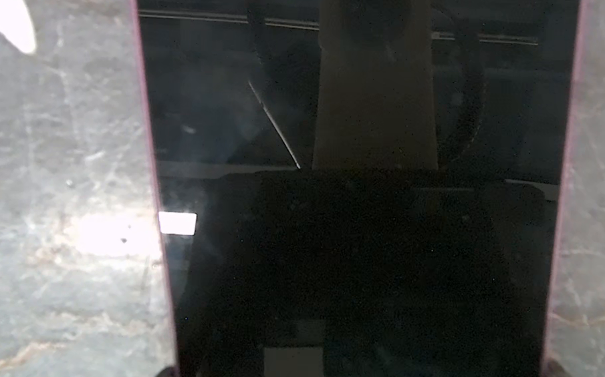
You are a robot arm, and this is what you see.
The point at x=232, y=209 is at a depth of 8.9 cm.
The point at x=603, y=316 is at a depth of 8.9 cm.
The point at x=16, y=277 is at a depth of 10.3 cm.
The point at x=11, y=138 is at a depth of 9.3 cm.
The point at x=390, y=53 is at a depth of 7.7 cm.
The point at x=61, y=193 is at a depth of 9.5 cm.
